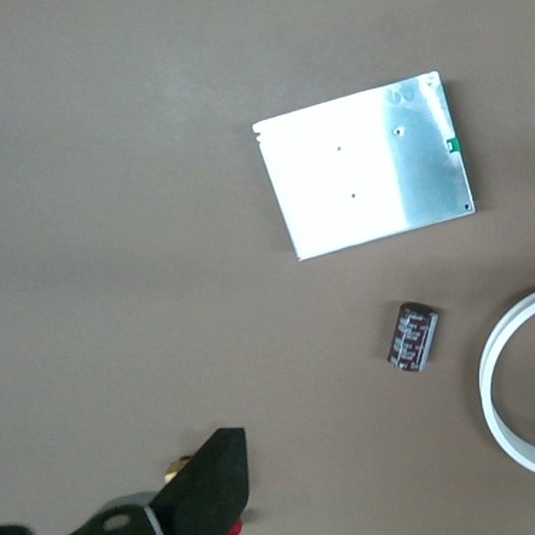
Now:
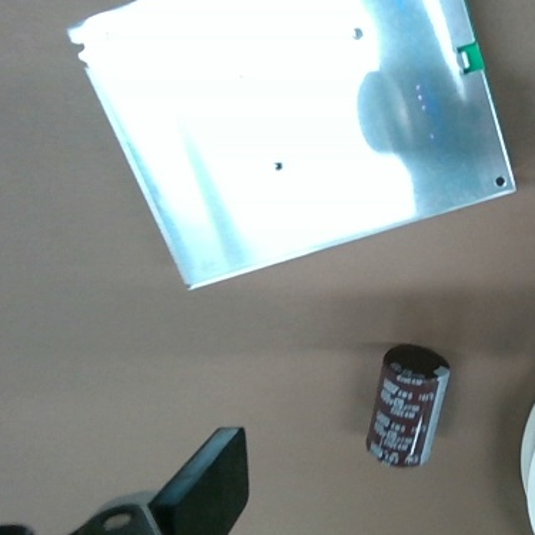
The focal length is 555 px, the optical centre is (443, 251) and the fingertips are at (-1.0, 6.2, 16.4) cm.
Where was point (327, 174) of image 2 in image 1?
[376, 201]
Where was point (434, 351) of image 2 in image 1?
[429, 305]
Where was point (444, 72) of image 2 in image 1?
[440, 151]
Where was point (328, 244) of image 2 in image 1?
[372, 238]
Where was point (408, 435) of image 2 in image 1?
[413, 351]
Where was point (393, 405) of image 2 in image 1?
[405, 332]
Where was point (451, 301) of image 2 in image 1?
[439, 275]
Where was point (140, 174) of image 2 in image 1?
[280, 200]
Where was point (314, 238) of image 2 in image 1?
[365, 235]
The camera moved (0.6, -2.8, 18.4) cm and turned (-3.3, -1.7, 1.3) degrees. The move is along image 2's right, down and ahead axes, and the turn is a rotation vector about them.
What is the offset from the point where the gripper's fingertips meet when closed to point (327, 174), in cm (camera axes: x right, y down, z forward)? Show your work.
Same point in image 1: (376, 201)
Lens distortion: small
Corrected for the turn = (376, 201) rotated by (3.3, 1.7, -1.3) degrees = (391, 170)
Shift in x = 391 - 327 = 64 px
Pixels from centre = 391 - 443 = -52 px
Depth = (focal length * move right - pixels from centre * move ahead) / shift = (555 * 0.6 - (-52) * 18.4) / 64 = (333 - (-956.8)) / 64 = 1289.8 / 64 = 20.2 cm
Right of the camera = (x - centre x) * depth / focal length = (327 - 443) * 20.2 / 555 = -4.2 cm
Down from the camera = (y - centre y) * depth / focal length = (174 - 251) * 20.2 / 555 = -2.8 cm
From the fingertips = (right, down, depth) - fingertips = (-4.2, -2.8, 20.2) - (-1.0, 6.2, 16.4) = (-3.2, -9.0, 3.8) cm
Between the fingers? no
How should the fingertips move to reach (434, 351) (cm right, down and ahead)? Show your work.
Same point in image 1: (429, 305)
Lens distortion: small
Corrected for the turn = (429, 305) rotated by (3.3, 1.7, -1.3) degrees = (446, 273)
Shift in y = 273 - 351 = -78 px
Pixels from centre = 273 - 251 = 22 px
Depth = (focal length * move down - pixels from centre * move ahead) / shift = (555 * (-2.8) - 22 * 18.4) / (-78) = (-1554 - 404.8) / (-78) = -1958.8 / (-78) = 25.1 cm
Right of the camera = (x - centre x) * depth / focal length = (434 - 443) * 25.1 / 555 = -0.4 cm
Down from the camera = (y - centre y) * depth / focal length = (351 - 251) * 25.1 / 555 = 4.5 cm
From the fingertips = (right, down, depth) - fingertips = (-0.4, 4.5, 25.1) - (-1.0, 6.2, 16.4) = (0.6, -1.7, 8.7) cm
Between the fingers? no
